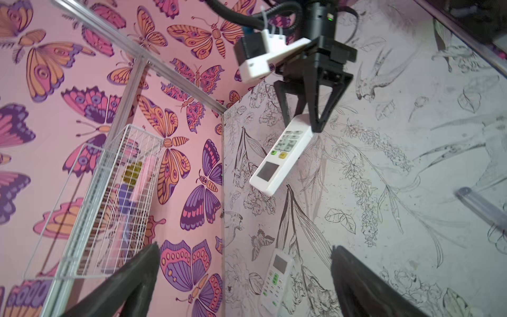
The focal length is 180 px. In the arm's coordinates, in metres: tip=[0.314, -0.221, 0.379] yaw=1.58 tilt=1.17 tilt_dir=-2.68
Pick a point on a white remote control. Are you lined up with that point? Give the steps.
White remote control: at (272, 172)
Spot straight below the gripper: (387, 259)
Offset right in the picture ≈ -0.051 m
Offset up in the picture ≈ 0.096 m
Picture right, in the arm's axes = (cos(yaw), sin(yaw)) = (cos(1.58), sin(1.58)) = (-0.009, 1.000)
Picture up, in the arm's axes = (-sin(yaw), cos(yaw)) = (-1.000, -0.009)
Move = offset right * picture right + offset up * picture up = -0.051 * (-0.009, 1.000) + 0.096 * (-1.000, -0.009) = (-0.096, -0.052) m
Goal = tip + move = (0.314, -0.221) + (-0.096, -0.052) = (0.218, -0.273) m
Distance to move = sqrt((-0.096)^2 + (-0.052)^2) = 0.109 m
Lined up (within 0.02 m)? 0.109 >= 0.02, so no
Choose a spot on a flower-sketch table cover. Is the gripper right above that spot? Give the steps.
Flower-sketch table cover: at (412, 139)
Spot straight below the gripper: (387, 259)
Offset right in the picture ≈ 0.108 m
Offset up in the picture ≈ 0.194 m
Picture right, in the arm's axes = (cos(yaw), sin(yaw)) = (cos(1.58), sin(1.58)) = (-0.009, 1.000)
Picture up, in the arm's axes = (-sin(yaw), cos(yaw)) = (-1.000, -0.009)
Move = offset right * picture right + offset up * picture up = 0.108 * (-0.009, 1.000) + 0.194 * (-1.000, -0.009) = (-0.195, 0.106) m
Goal = tip + move = (0.314, -0.221) + (-0.195, 0.106) = (0.119, -0.115) m
Distance to move = sqrt((-0.195)^2 + 0.106^2) = 0.222 m
Lined up (within 0.02 m)? 0.222 >= 0.02, so no
